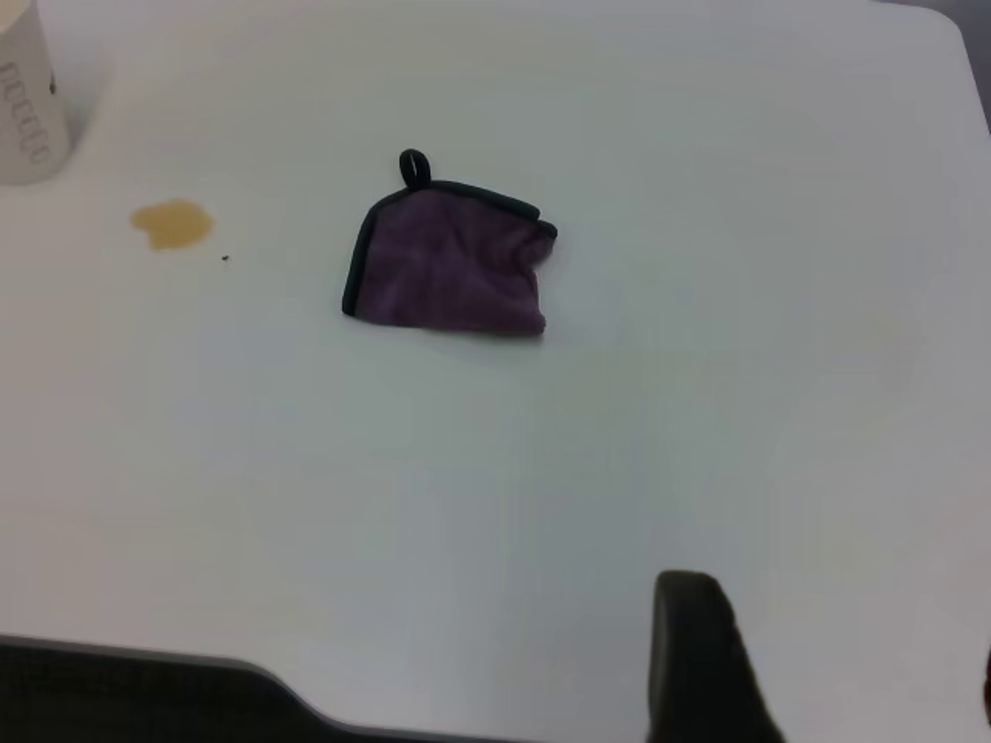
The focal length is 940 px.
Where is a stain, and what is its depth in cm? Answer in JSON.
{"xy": [177, 223], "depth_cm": 59.1}
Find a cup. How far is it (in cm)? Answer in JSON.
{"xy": [33, 116], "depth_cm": 56.0}
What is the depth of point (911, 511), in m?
0.518
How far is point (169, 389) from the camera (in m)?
0.531
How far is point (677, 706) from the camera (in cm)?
9.2
